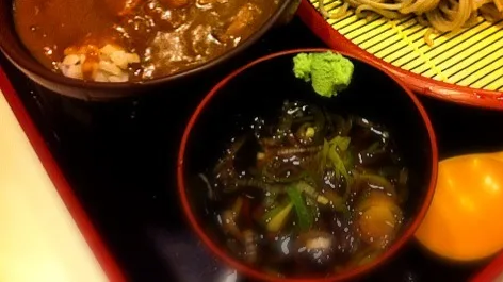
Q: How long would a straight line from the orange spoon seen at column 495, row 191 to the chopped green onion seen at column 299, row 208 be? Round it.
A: About 9 cm.
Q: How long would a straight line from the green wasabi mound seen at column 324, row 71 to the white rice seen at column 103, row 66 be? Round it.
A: About 9 cm.
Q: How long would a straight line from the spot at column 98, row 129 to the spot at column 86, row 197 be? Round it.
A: About 3 cm.
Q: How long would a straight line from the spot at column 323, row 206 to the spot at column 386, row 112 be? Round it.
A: About 5 cm.
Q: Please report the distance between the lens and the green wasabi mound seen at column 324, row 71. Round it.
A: Approximately 42 cm.
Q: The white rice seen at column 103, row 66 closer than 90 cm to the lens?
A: Yep.
